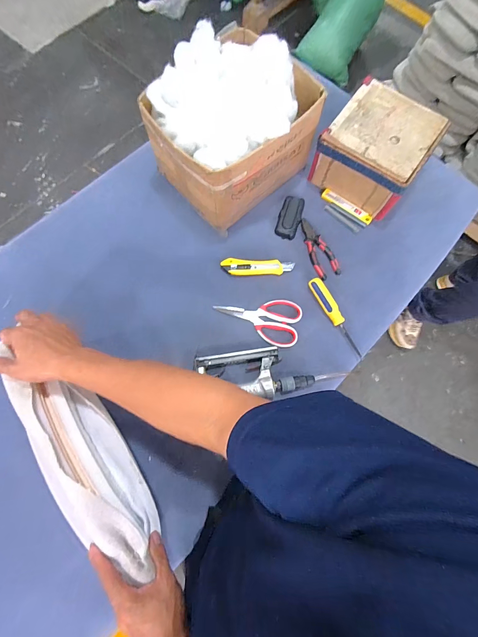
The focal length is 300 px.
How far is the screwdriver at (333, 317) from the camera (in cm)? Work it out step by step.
Opposite edges: (311, 278), (361, 358)
True size parallel to the image plane: about 20.3 cm
Size in the image = sqrt((361 - 311)^2 + (358 - 278)^2) = 94 px
Depth = focal length * true size / size in the image = 300 * 20.3 / 94 = 64.8 cm
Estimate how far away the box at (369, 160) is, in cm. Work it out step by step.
Opposite edges: (406, 97), (330, 198)
True size parallel to the image plane: about 29.5 cm
Size in the image = sqrt((406 - 330)^2 + (198 - 97)^2) = 126 px
Depth = focal length * true size / size in the image = 300 * 29.5 / 126 = 70.2 cm
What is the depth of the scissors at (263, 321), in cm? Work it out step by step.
Opposite edges: (213, 307), (297, 323)
True size parallel to the image plane: about 18.7 cm
Size in the image = sqrt((297 - 213)^2 + (323 - 307)^2) = 86 px
Depth = focal length * true size / size in the image = 300 * 18.7 / 86 = 65.2 cm
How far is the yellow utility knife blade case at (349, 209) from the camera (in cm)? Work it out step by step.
Opposite edges: (321, 192), (371, 222)
True size parallel to the image plane: about 14.0 cm
Size in the image = sqrt((371 - 321)^2 + (222 - 192)^2) = 58 px
Depth = focal length * true size / size in the image = 300 * 14.0 / 58 = 72.4 cm
